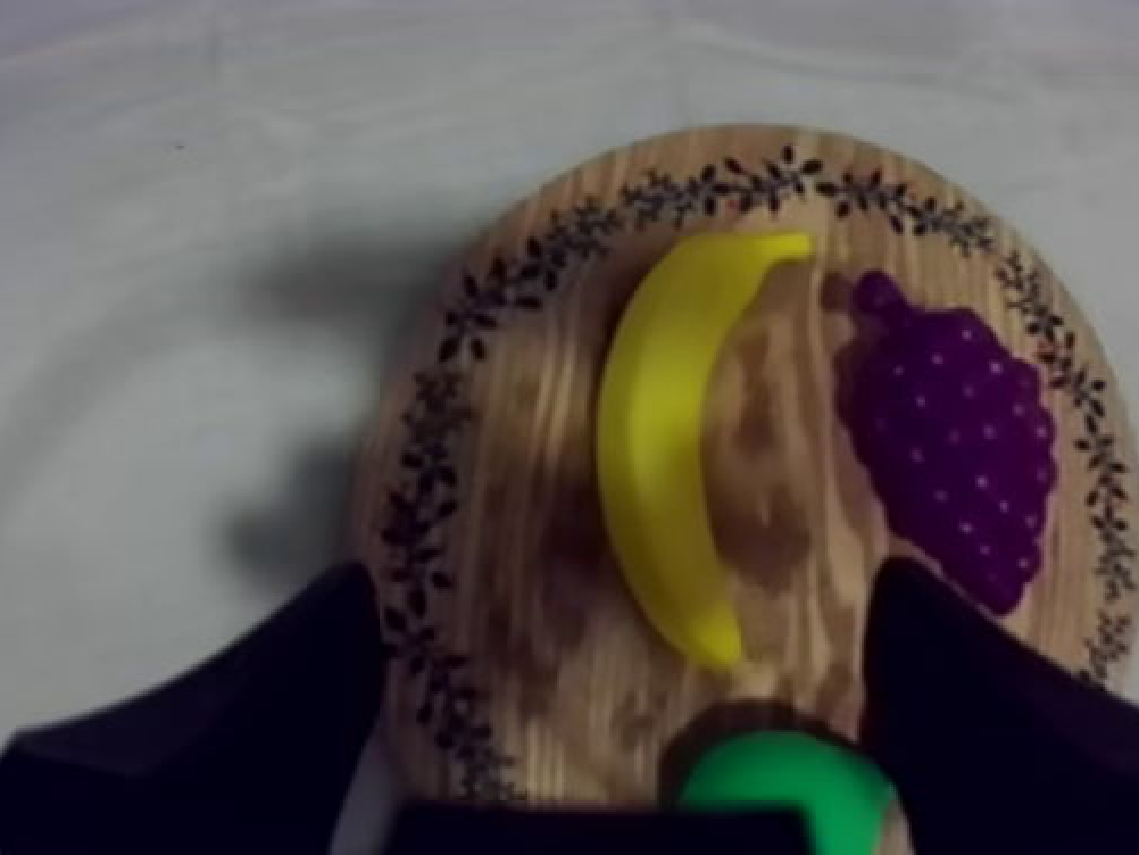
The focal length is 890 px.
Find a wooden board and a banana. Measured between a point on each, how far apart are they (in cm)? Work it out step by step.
Wooden board: at (542, 692), depth ~ 27.1 cm
Banana: at (701, 285), depth ~ 27.4 cm
Gap in the image plane ~ 13.8 cm
Depth gap = 27.4 - 27.1 = 0.3 cm
Total distance = sqrt(gap in the image plane**2 + depth gap**2) = sqrt(13.8**2 + 0.3**2) = 13.8 cm
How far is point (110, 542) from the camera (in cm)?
24.3
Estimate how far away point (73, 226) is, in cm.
24.7
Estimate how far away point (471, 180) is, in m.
0.285
